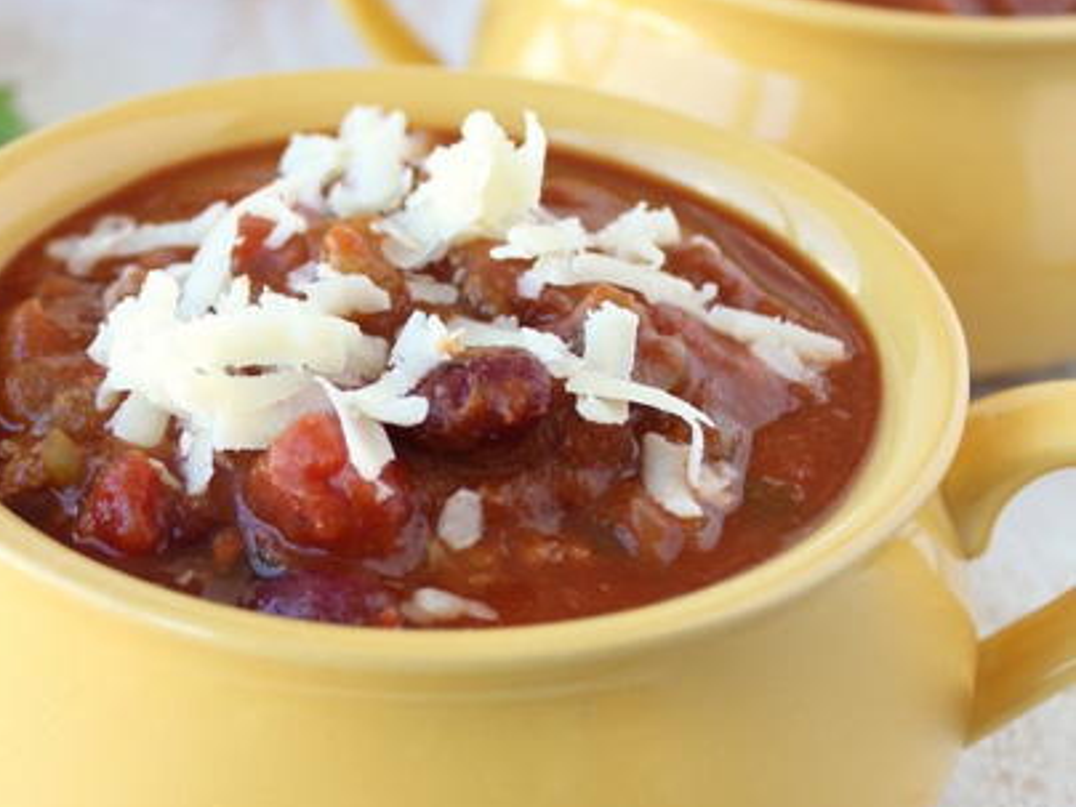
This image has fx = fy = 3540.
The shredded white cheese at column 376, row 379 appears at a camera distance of 40cm.
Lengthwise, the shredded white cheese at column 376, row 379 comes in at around 8cm.
